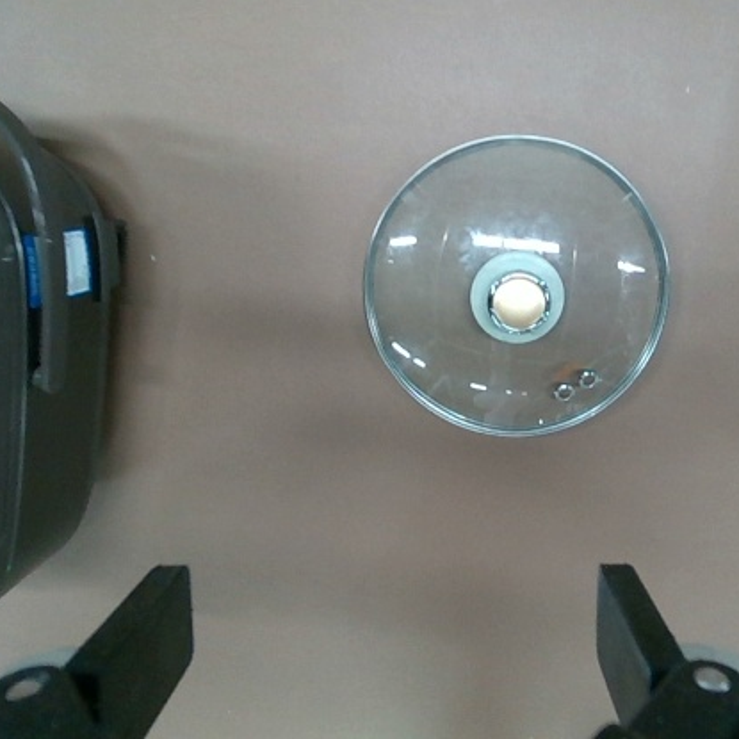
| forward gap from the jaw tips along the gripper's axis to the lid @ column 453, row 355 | 40.2 centimetres |
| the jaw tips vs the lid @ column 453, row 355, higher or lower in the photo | lower |
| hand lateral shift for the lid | right: 2.0 centimetres |
